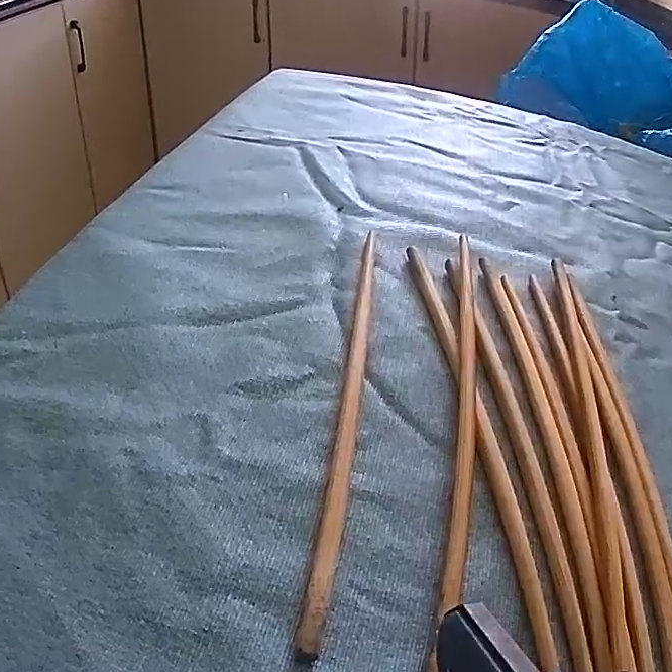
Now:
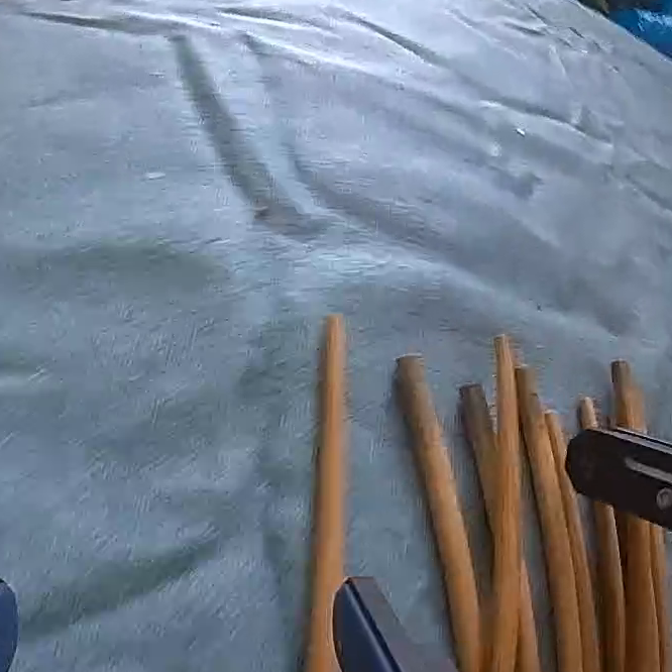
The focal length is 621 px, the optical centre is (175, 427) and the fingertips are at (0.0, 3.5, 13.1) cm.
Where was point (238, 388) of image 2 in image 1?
[321, 255]
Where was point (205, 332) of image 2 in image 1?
[306, 239]
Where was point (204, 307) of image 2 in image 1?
[306, 231]
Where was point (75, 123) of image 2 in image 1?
[242, 177]
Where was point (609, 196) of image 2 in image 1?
[573, 212]
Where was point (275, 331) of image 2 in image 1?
[342, 241]
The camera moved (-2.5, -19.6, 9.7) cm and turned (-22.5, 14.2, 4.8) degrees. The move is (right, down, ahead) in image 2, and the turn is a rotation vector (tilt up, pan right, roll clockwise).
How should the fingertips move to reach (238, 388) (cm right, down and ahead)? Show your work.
Same point in image 1: (321, 255)
Lens distortion: small
Without the rotation = (321, 255) rotated by (22.5, -14.2, -4.8) degrees = (148, -57)
Parallax in y = -57 − 388 = -445 px
Pixels from centre = -57 − 427 = -484 px
Depth = (focal length × move down − pixels from centre × move ahead) / parallax = (621 × (-19.6) − (-484) × 9.7) / (-445) = (-12171.6 − (-4694.8)) / (-445) = -7476.8 / (-445) = 16.8 cm
Right of the camera = (x − centre x) × depth / focal length = (238 − 175) × 16.8 / 621 = 1.7 cm
Down from the camera = (y − centre y) × depth / focal length = (388 − 427) × 16.8 / 621 = -1.1 cm
Offset = (right, down, depth) − fingertips = (1.7, -1.1, 16.8) − (0.0, 3.5, 13.1) = (1.7, -4.6, 3.7) cm
Between the fingers? no
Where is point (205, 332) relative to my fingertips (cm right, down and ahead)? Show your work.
Same point in image 1: (306, 239)
Lens distortion: small
Without the rotation = (306, 239) rotated by (22.5, -14.2, -4.8) degrees = (129, -81)
Parallax in y = -81 − 332 = -413 px
Pixels from centre = -81 − 427 = -508 px
Depth = (focal length × move down − pixels from centre × move ahead) / parallax = (621 × (-19.6) − (-508) × 9.7) / (-413) = (-12171.6 − (-4927.6)) / (-413) = -7244 / (-413) = 17.5 cm
Right of the camera = (x − centre x) × depth / focal length = (205 − 175) × 17.5 / 621 = 0.8 cm
Down from the camera = (y − centre y) × depth / focal length = (332 − 427) × 17.5 / 621 = -2.7 cm
Offset = (right, down, depth) − fingertips = (0.8, -2.7, 17.5) − (0.0, 3.5, 13.1) = (0.8, -6.2, 4.4) cm
Between the fingers? no
